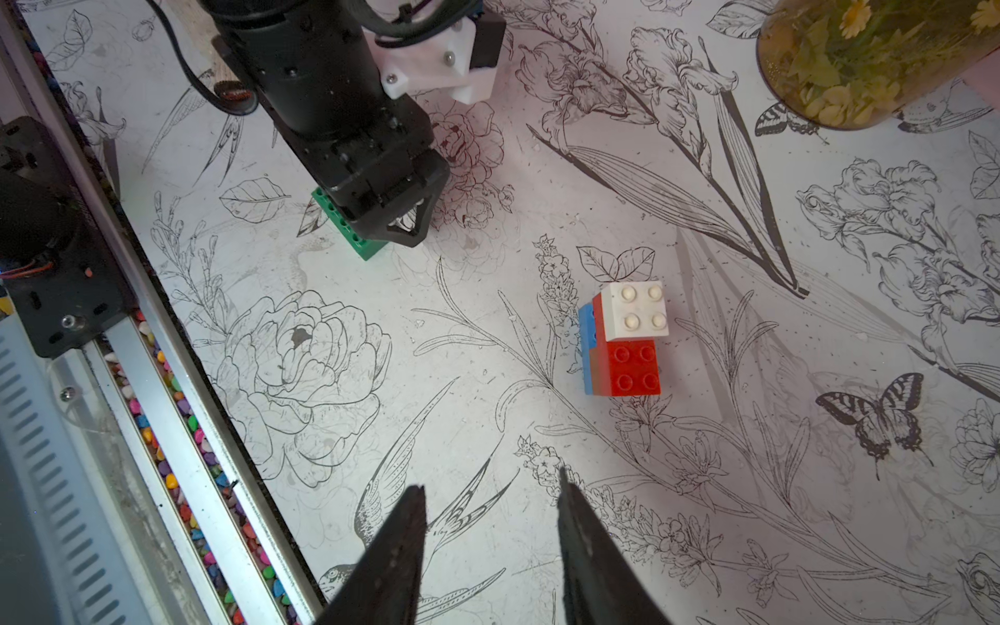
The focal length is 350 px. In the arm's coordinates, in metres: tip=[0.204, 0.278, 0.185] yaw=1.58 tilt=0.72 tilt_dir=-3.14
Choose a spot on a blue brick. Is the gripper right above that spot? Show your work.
Blue brick: pixel (586, 347)
Spot straight below the gripper: (491, 441)
Gap right in the picture: about 0.072 m
Gap up in the picture: about 0.065 m
Picture right, in the arm's axes = (cos(yaw), sin(yaw)) = (cos(1.58), sin(1.58)) = (-0.009, 1.000)
Picture up, in the arm's axes = (-sin(yaw), cos(yaw)) = (-1.000, -0.009)
Move = gap right * picture right + gap up * picture up = 0.072 * (-0.009, 1.000) + 0.065 * (-1.000, -0.009) = (-0.066, 0.071) m
Goal = tip + move = (0.204, 0.278) + (-0.066, 0.071) = (0.138, 0.349) m
Distance to move = sqrt((-0.066)^2 + 0.071^2) = 0.097 m
Lined up (within 0.02 m)? 0.097 >= 0.02, so no
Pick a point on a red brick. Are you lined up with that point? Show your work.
Red brick: pixel (630, 369)
Spot straight below the gripper: (491, 441)
Gap right in the picture: about 0.087 m
Gap up in the picture: about 0.046 m
Picture right, in the arm's axes = (cos(yaw), sin(yaw)) = (cos(1.58), sin(1.58)) = (-0.009, 1.000)
Picture up, in the arm's axes = (-sin(yaw), cos(yaw)) = (-1.000, -0.009)
Move = gap right * picture right + gap up * picture up = 0.087 * (-0.009, 1.000) + 0.046 * (-1.000, -0.009) = (-0.047, 0.087) m
Goal = tip + move = (0.204, 0.278) + (-0.047, 0.087) = (0.157, 0.365) m
Distance to move = sqrt((-0.047)^2 + 0.087^2) = 0.099 m
Lined up (within 0.02 m)? 0.099 >= 0.02, so no
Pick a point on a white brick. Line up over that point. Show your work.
White brick: pixel (634, 309)
Spot straight below the gripper: (491, 441)
Gap right in the picture: about 0.085 m
Gap up in the picture: about 0.077 m
Picture right, in the arm's axes = (cos(yaw), sin(yaw)) = (cos(1.58), sin(1.58)) = (-0.009, 1.000)
Picture up, in the arm's axes = (-sin(yaw), cos(yaw)) = (-1.000, -0.009)
Move = gap right * picture right + gap up * picture up = 0.085 * (-0.009, 1.000) + 0.077 * (-1.000, -0.009) = (-0.078, 0.084) m
Goal = tip + move = (0.204, 0.278) + (-0.078, 0.084) = (0.126, 0.362) m
Distance to move = sqrt((-0.078)^2 + 0.084^2) = 0.115 m
Lined up before the move (within 0.02 m)? 0.115 >= 0.02, so no
